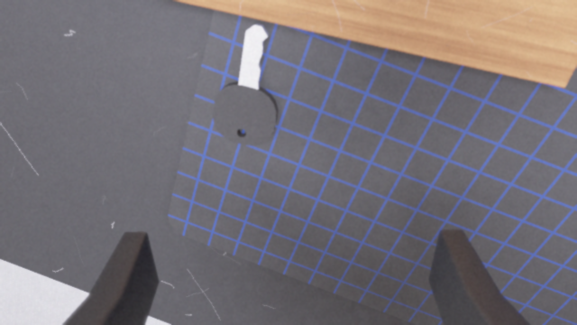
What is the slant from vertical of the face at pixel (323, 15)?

90 deg.

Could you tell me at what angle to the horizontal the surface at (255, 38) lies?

0 deg.

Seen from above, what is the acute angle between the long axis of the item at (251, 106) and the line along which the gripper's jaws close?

78 deg.

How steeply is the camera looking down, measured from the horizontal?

58 deg.

